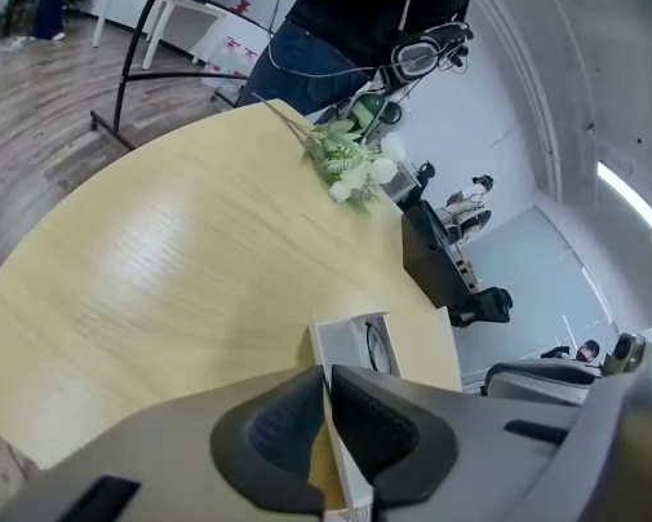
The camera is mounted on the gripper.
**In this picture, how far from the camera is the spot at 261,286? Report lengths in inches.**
Around 6.2in

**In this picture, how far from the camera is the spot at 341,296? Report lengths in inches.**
Around 8.6in

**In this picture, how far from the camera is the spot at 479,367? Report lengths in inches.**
Around 87.8in

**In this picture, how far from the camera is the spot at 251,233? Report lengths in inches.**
Around 6.9in

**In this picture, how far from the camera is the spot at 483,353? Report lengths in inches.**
Around 90.1in

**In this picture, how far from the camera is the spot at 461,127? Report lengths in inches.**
Around 91.2in

